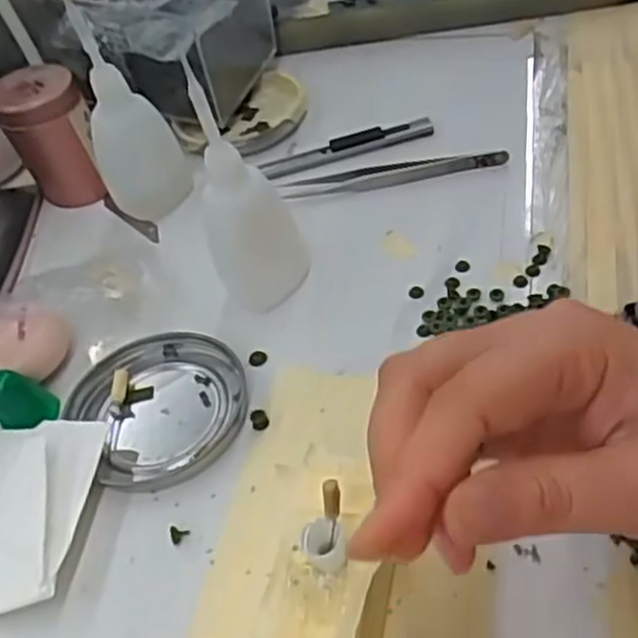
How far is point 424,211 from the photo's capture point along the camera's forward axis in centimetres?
40.9

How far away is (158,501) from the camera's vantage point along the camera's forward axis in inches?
12.79

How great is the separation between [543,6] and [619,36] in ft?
0.187

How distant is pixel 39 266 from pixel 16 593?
0.190 meters

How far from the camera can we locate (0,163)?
48.4 cm

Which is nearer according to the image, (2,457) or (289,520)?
(289,520)

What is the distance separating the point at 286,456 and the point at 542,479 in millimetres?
162

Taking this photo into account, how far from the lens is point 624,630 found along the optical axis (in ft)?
0.801

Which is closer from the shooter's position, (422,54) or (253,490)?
(253,490)

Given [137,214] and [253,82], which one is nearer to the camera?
[137,214]

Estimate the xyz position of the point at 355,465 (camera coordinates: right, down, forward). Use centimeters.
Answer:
(1.5, 5.5, 27.9)

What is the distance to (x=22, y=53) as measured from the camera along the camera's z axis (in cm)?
48.6

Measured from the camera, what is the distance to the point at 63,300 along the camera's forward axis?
386 millimetres

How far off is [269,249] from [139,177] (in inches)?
4.45

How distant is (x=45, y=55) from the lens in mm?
490

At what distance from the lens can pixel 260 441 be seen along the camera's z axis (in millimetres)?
331

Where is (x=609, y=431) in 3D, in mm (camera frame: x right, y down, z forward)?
(78, 30, 192)

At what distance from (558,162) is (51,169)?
0.283 m

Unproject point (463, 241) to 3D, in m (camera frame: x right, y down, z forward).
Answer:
(0.076, -0.040, 0.389)

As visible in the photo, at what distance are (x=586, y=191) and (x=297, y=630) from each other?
0.261 meters

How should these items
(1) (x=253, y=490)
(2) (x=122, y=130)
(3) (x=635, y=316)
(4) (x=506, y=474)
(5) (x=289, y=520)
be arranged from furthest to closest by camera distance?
(2) (x=122, y=130)
(1) (x=253, y=490)
(5) (x=289, y=520)
(3) (x=635, y=316)
(4) (x=506, y=474)

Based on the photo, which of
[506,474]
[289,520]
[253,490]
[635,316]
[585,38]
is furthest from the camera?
[585,38]

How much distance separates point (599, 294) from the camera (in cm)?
34.3
